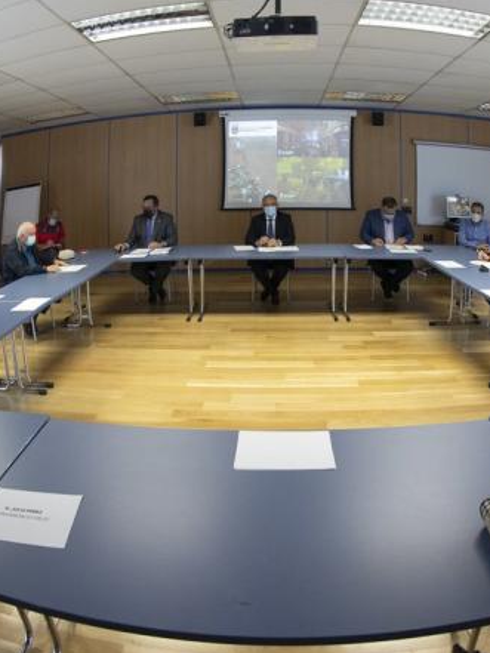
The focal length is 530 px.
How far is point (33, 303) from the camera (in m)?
4.07
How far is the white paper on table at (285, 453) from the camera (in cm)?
185.6
